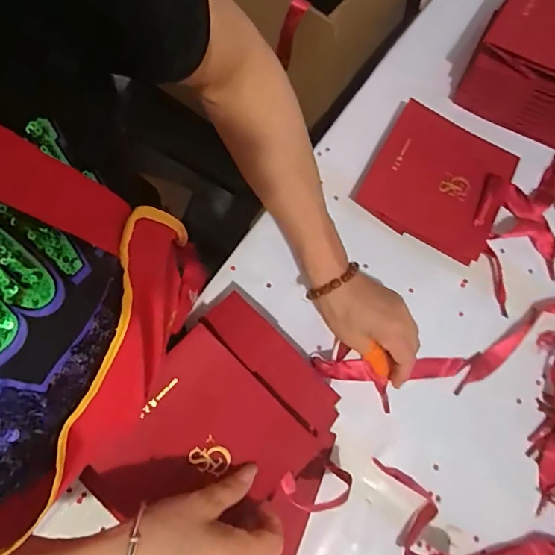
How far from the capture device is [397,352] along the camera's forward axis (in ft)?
1.285

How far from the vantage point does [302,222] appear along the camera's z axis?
375 millimetres

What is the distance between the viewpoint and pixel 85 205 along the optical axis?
0.180 m

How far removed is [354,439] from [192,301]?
0.206 metres

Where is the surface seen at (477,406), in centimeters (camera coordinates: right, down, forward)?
(19.8, 12.7, 44.3)

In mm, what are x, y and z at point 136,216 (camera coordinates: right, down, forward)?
(-64, -28, 203)

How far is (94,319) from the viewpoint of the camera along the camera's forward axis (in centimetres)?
19.1

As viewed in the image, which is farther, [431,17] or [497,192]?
[431,17]

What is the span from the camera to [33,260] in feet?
0.544

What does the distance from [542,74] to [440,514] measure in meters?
0.438

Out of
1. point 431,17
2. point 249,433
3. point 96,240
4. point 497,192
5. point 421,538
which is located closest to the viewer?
point 96,240

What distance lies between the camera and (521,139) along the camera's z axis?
52.2cm

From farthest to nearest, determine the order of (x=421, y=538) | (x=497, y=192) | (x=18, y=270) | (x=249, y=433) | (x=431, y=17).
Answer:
1. (x=431, y=17)
2. (x=497, y=192)
3. (x=421, y=538)
4. (x=249, y=433)
5. (x=18, y=270)

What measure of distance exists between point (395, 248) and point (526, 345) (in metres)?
0.163

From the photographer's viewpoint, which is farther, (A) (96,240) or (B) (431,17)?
(B) (431,17)

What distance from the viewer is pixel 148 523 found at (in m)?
0.291

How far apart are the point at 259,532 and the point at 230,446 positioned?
0.238ft

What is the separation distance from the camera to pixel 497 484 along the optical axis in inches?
16.70

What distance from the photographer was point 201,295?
1.520 ft

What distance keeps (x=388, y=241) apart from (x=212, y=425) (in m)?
0.264

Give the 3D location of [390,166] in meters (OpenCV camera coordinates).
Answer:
(0.122, -0.120, 0.485)

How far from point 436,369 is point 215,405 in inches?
8.76

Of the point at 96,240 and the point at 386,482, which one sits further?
the point at 386,482
